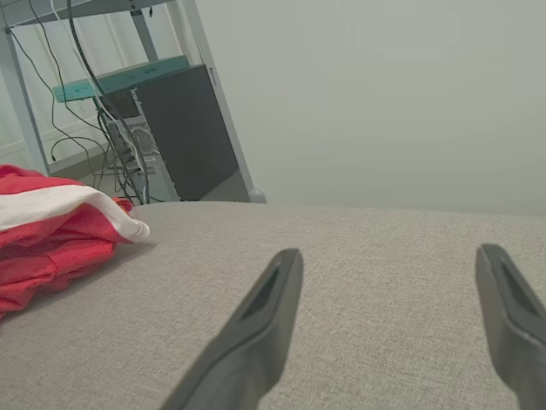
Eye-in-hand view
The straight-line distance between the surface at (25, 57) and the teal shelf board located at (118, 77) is one hundred twenty-eight centimetres.
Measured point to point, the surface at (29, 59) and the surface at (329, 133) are two hundred twenty centimetres apart.
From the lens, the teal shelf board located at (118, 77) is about one hundred fifty-one centimetres away.
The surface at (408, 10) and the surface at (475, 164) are twenty-six centimetres apart.
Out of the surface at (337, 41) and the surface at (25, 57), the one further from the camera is the surface at (25, 57).
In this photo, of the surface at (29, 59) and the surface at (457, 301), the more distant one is the surface at (29, 59).
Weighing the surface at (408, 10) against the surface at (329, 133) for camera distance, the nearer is the surface at (408, 10).
